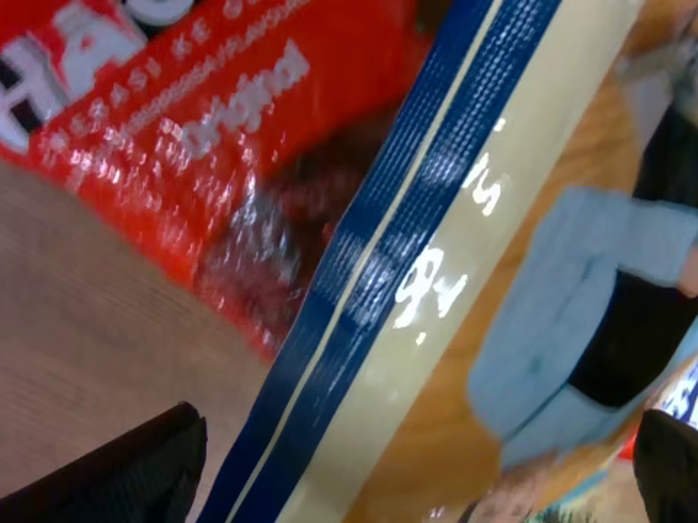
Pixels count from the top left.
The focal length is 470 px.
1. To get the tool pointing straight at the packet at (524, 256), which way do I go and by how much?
Right: 1.5 centimetres, then up: 4.5 centimetres.
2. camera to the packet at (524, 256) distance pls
6.4 centimetres.
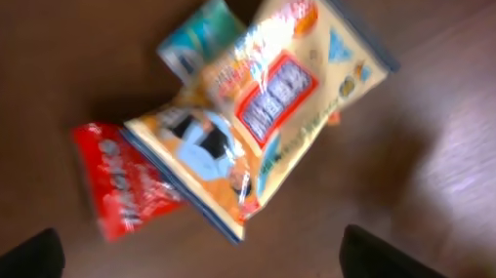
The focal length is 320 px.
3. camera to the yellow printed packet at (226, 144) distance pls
25.2 centimetres.
